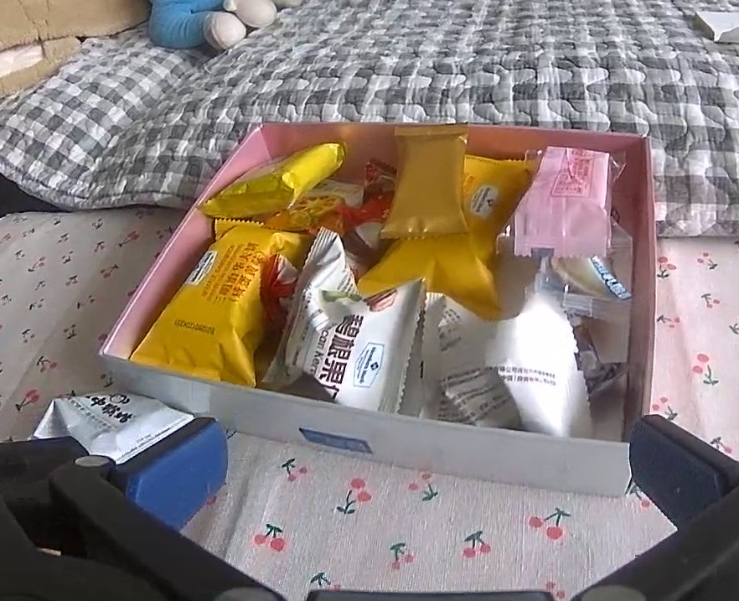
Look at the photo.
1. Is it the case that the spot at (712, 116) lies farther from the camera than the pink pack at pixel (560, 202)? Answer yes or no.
yes
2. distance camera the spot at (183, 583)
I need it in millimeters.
61 mm
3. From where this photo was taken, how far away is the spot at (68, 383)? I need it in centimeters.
35.5 cm
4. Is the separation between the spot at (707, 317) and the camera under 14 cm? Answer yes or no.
no
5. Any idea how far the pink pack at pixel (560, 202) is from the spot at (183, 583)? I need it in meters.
0.233 m
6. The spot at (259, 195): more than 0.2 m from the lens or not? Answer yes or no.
yes
